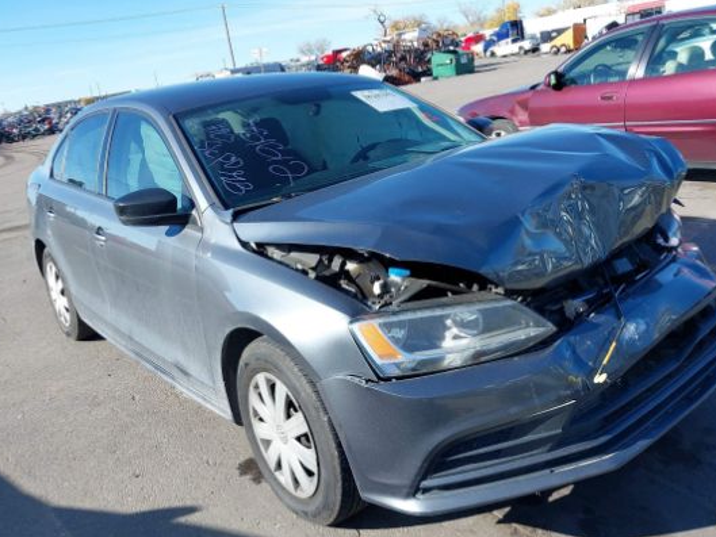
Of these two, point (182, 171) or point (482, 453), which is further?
point (182, 171)

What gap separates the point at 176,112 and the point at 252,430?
5.33ft

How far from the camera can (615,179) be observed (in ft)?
9.19

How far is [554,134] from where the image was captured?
3416mm

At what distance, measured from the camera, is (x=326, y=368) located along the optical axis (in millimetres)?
2430

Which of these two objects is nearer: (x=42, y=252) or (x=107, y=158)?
(x=107, y=158)

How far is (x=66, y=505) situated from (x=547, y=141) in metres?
2.74

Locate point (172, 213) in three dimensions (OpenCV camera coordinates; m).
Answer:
(-0.81, -0.24, 3.17)

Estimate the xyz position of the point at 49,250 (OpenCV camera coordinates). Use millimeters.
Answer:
(-2172, -123, 5100)

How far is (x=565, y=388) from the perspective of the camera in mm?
2295

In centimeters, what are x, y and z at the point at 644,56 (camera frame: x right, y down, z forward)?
(276, -205, 692)

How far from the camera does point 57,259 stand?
493 centimetres

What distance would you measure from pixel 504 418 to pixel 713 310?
119cm

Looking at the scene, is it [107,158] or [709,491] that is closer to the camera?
[709,491]

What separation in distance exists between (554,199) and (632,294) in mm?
451

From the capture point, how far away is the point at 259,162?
341 centimetres

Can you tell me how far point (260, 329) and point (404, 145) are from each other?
59.7 inches

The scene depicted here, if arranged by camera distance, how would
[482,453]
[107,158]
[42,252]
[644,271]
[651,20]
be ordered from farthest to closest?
[651,20] > [42,252] > [107,158] > [644,271] > [482,453]

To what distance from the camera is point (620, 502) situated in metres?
2.70

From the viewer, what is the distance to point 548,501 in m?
2.78

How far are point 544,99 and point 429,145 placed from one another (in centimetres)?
451

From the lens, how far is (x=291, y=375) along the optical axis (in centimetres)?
257

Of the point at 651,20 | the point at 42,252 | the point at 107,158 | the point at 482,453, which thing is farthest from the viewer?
the point at 651,20
